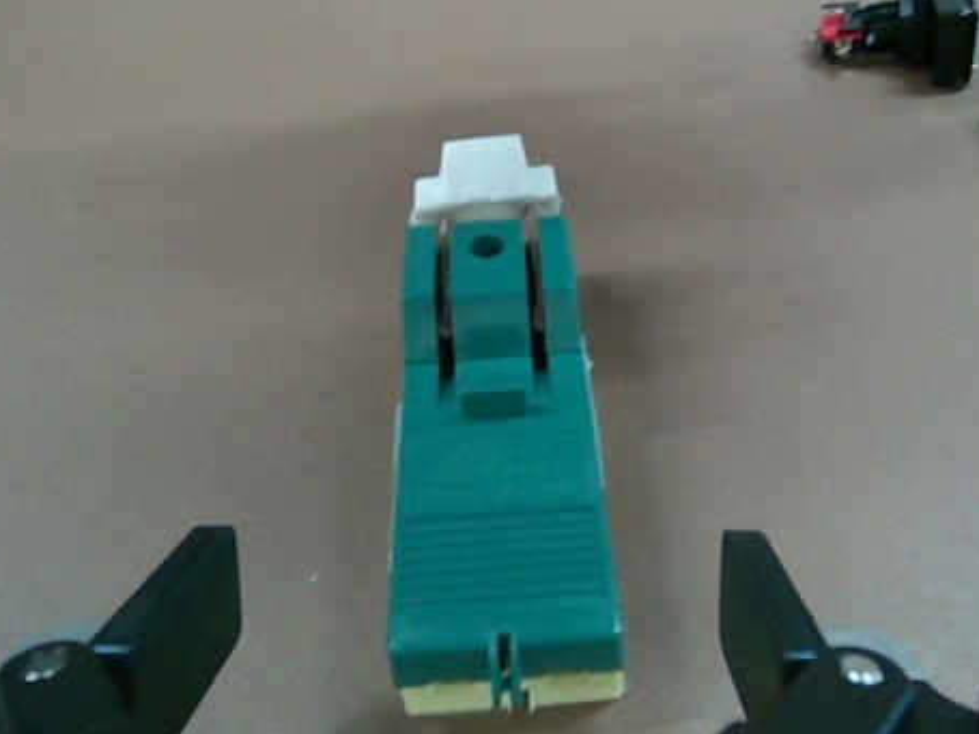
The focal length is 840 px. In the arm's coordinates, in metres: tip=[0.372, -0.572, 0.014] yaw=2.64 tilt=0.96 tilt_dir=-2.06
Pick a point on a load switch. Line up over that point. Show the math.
Load switch: at (493, 468)
Spot straight below the gripper: (479, 578)
Error right in the picture ≈ 0.004 m
Error up in the picture ≈ 0.020 m
Picture right, in the arm's axes = (cos(yaw), sin(yaw)) = (cos(2.64), sin(2.64)) = (-0.877, 0.481)
Picture up, in the arm's axes = (-sin(yaw), cos(yaw)) = (-0.481, -0.877)
Move = error right * picture right + error up * picture up = 0.004 * (-0.877, 0.481) + 0.020 * (-0.481, -0.877) = (-0.013, -0.016) m
New position = tip + move = (0.372, -0.572) + (-0.013, -0.016) = (0.359, -0.588) m
Distance to move = sqrt((-0.013)^2 + (-0.016)^2) = 0.021 m
Lined up before the move (within 0.02 m)? 0.021 >= 0.02, so no
